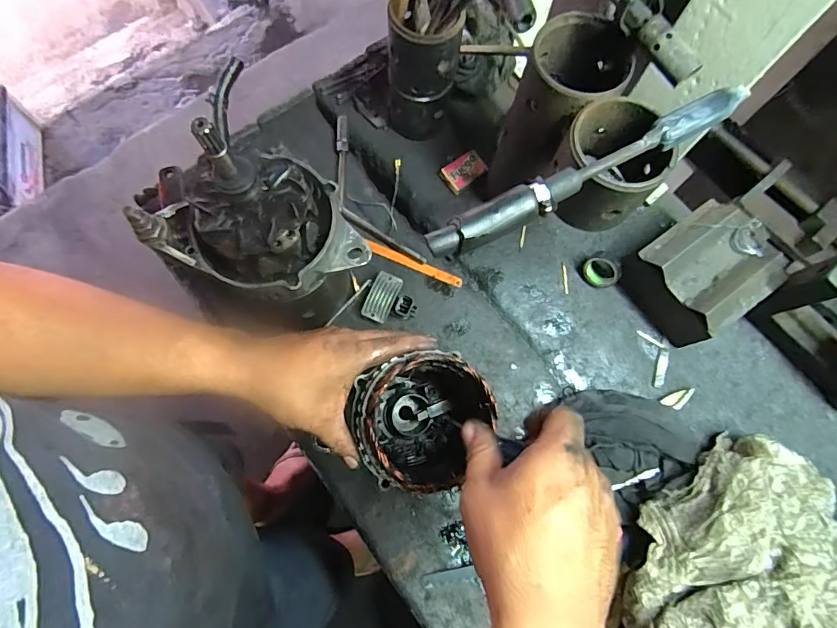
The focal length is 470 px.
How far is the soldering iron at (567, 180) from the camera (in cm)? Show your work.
Edge pixels: (428, 250), (749, 93)
Physical size parallel to the image plane ≈ 27.6 cm
Size in the image = √((749 - 428)² + (250 - 93)²) = 357 px
Distance from the camera = focal length · physical size / size in the image = 470 · 27.6 / 357 = 36.3 cm
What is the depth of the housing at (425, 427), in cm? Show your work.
Edge pixels: (344, 419), (498, 419)
Physical size parallel to the image plane ≈ 15.1 cm
Size in the image = 498 - 344 = 154 px
Distance from the camera = focal length · physical size / size in the image = 470 · 15.1 / 154 = 46.1 cm
